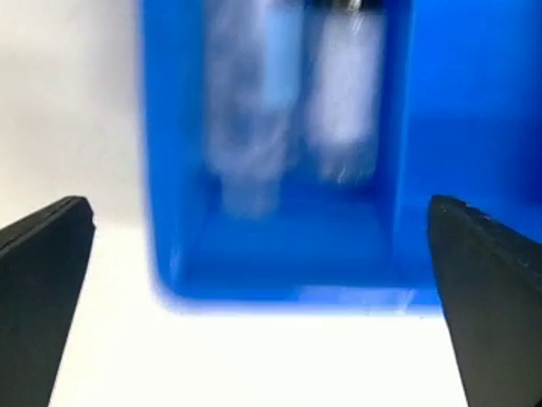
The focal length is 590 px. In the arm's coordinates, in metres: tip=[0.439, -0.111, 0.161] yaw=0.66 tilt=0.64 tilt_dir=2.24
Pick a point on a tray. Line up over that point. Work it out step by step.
Tray: pixel (517, 105)
Going straight down, the gripper lands at: (264, 126)
Gap right in the image ≈ 0.115 m
Gap up in the image ≈ 0.002 m
Image right, in the arm's axes = (cos(yaw), sin(yaw)) = (cos(0.66), sin(0.66)) = (0.790, 0.613)
Image up, in the arm's axes = (-sin(yaw), cos(yaw)) = (-0.613, 0.790)
Move = gap right × image right + gap up × image up = 0.115 × (0.790, 0.613) + 0.002 × (-0.613, 0.790) = (0.090, 0.072) m
New position = tip + move = (0.439, -0.111) + (0.090, 0.072) = (0.529, -0.039) m
Distance to move = √(0.090² + 0.072²) = 0.115 m
Lined up before moving (within 0.02 m)? 0.115 ≥ 0.02, so no
